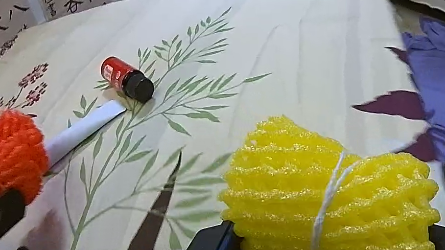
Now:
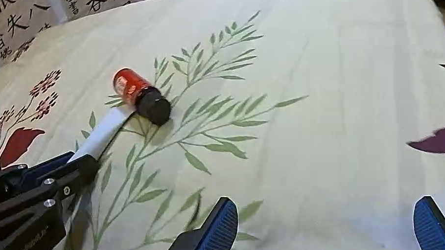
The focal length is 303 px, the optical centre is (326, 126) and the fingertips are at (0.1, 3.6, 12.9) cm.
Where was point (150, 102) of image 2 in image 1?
[136, 83]
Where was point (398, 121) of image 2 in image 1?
[347, 92]
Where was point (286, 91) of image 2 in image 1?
[253, 70]
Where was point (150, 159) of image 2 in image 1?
[137, 128]
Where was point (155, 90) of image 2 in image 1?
[140, 73]
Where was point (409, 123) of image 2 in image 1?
[357, 93]
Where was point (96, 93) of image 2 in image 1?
[84, 81]
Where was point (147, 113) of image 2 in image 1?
[133, 92]
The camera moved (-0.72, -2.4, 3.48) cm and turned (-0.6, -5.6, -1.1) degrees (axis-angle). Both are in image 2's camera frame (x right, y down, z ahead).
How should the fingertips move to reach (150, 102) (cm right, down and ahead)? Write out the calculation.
Match in image 1: (136, 83)
Lens distortion: too large to triangulate
Depth by eye ≈ 17.8 cm
Right of the camera ≈ -11.8 cm
Down from the camera ≈ -1.6 cm
Offset = (right, down, depth) - fingertips = (-11.8, -1.6, 17.8) - (0.1, 3.6, 12.9) = (-11.9, -5.2, 4.9) cm
Between the fingers? no
